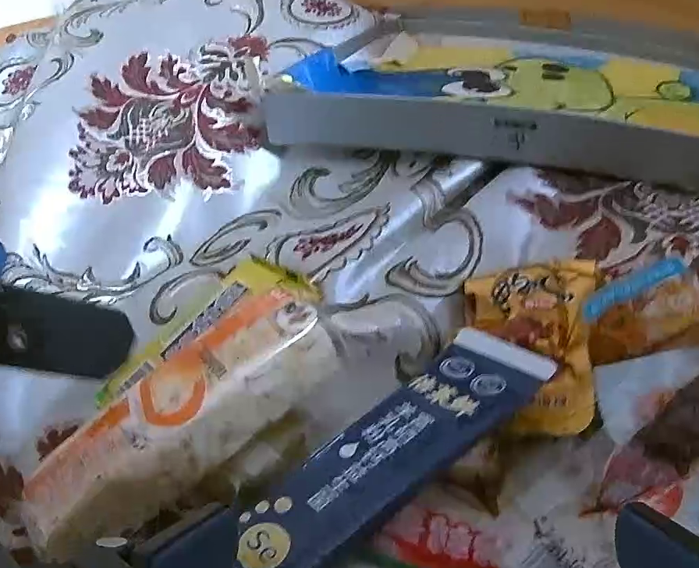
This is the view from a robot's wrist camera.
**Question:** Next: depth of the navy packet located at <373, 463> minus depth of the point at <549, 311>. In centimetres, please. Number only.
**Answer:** -5.5

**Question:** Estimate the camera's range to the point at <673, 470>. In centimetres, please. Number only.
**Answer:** 15.6

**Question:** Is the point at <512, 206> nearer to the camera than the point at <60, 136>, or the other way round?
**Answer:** point at <512, 206>

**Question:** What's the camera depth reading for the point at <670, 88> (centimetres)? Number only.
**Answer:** 43.5

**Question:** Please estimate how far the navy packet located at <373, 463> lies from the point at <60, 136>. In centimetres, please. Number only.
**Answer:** 32.3

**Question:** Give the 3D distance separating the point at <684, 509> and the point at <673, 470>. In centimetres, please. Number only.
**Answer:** 1.4

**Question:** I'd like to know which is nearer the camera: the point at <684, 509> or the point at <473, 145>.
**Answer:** point at <684, 509>

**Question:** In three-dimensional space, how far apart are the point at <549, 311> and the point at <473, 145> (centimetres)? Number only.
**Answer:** 13.3

